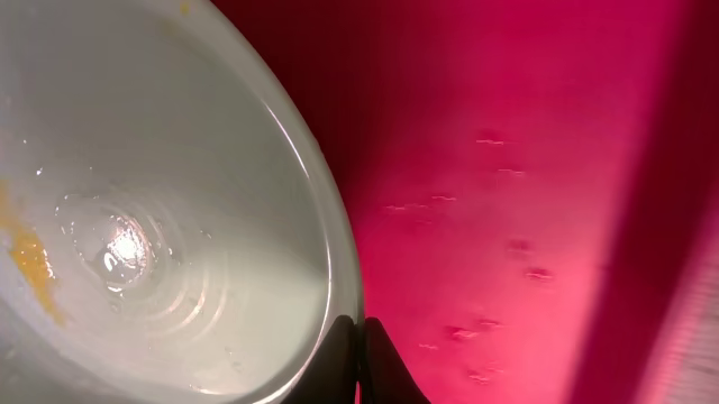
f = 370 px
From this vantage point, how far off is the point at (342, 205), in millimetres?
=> 111
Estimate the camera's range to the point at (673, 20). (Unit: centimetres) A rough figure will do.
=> 8
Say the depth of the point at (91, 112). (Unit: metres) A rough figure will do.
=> 0.11
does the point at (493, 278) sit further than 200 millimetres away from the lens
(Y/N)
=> N.
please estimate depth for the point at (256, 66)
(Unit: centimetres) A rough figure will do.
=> 10
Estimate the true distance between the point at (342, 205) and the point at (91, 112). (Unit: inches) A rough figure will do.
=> 3
